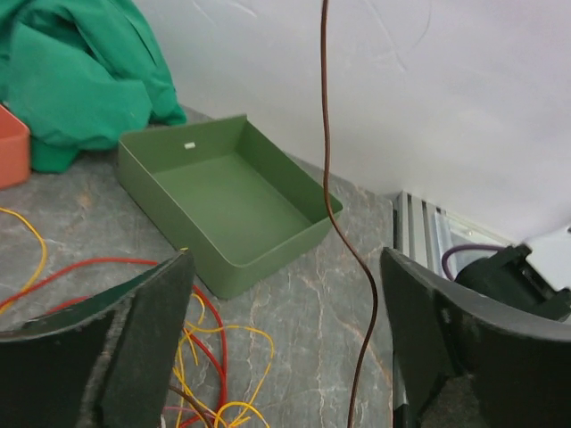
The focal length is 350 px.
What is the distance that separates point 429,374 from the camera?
0.099 m

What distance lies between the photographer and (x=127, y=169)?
37.3cm

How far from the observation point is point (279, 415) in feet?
0.941

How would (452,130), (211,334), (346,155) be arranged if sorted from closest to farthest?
(211,334), (452,130), (346,155)

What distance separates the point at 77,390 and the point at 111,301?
2.5cm

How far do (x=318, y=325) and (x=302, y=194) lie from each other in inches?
6.89

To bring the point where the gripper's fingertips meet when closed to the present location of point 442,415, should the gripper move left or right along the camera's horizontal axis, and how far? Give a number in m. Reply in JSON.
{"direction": "right", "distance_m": 0.041}

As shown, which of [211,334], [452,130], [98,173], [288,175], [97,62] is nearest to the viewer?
[211,334]

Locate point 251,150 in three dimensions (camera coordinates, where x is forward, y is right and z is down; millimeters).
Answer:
(502, -57, -94)

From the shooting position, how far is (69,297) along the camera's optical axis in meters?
0.292

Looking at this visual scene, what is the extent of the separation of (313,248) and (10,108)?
354 millimetres

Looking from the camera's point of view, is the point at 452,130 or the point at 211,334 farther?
the point at 452,130

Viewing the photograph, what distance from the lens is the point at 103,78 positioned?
35.9cm

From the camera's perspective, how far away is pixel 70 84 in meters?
0.340

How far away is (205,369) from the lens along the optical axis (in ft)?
0.955

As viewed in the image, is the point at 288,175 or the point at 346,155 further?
the point at 346,155

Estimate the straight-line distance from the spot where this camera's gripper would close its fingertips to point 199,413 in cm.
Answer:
18.4

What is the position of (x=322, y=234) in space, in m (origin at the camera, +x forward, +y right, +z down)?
(0.429, 0.039, 0.024)

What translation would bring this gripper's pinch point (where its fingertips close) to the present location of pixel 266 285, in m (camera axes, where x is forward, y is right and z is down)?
(0.225, -0.024, 0.057)

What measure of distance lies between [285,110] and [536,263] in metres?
0.428

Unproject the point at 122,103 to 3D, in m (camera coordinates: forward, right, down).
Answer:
(0.369, -0.178, -0.119)

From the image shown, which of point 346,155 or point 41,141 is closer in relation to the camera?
point 41,141

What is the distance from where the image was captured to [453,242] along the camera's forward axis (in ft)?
1.875

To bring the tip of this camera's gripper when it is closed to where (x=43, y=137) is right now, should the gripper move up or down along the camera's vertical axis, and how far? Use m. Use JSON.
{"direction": "up", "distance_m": 0.096}

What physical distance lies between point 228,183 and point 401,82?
0.984ft

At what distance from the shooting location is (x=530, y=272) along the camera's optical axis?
0.941ft

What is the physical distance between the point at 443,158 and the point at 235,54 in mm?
378
